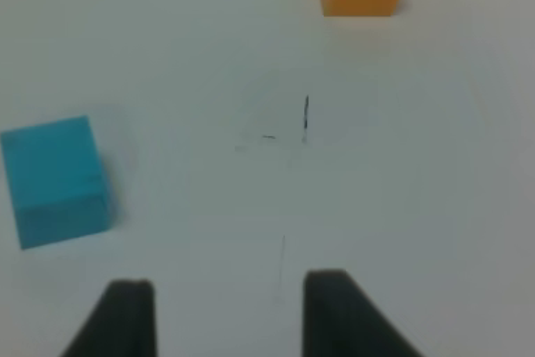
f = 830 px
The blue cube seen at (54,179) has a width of 1.6 inches.
